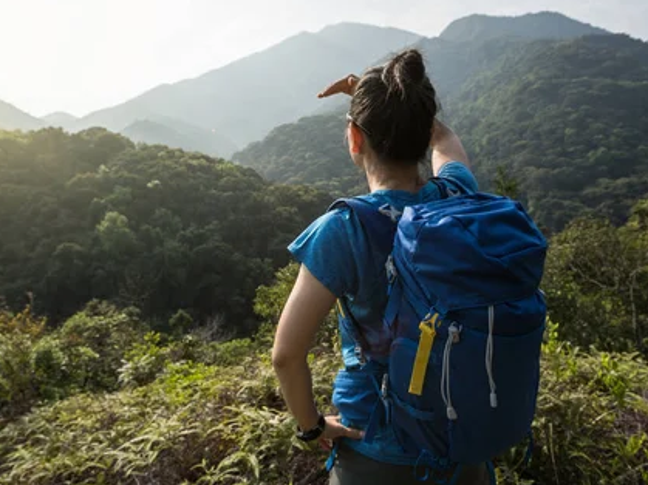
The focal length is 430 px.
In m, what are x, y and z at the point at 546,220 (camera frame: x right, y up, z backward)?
(26.58, 2.79, -52.91)

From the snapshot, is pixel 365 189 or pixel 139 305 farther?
pixel 139 305

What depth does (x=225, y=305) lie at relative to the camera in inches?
1215

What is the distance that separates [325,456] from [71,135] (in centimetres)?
4745

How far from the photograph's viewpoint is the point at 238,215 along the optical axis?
3745 cm

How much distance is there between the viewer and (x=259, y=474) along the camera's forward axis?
1943mm

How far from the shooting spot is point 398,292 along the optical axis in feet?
3.25

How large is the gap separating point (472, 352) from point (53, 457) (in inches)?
100

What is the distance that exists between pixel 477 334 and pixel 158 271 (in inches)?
1262

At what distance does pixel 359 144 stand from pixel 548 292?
7540 mm

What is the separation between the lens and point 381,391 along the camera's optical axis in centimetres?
105

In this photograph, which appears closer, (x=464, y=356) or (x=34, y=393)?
(x=464, y=356)

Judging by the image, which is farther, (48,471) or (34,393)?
(34,393)

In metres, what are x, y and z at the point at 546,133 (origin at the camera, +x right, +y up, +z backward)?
(40.12, 19.87, -79.24)

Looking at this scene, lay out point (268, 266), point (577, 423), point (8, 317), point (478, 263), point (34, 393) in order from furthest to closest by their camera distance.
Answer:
point (268, 266)
point (8, 317)
point (34, 393)
point (577, 423)
point (478, 263)

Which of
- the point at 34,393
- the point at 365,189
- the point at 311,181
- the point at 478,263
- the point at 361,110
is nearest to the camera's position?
the point at 478,263

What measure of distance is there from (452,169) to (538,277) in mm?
502

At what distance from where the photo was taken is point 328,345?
3.65 metres

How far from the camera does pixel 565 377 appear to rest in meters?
2.54

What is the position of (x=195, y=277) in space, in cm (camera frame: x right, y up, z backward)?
(-972, -259, -3177)

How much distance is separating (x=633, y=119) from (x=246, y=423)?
95229 millimetres

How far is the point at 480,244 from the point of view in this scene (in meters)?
0.95

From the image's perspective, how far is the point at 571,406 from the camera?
2173 millimetres
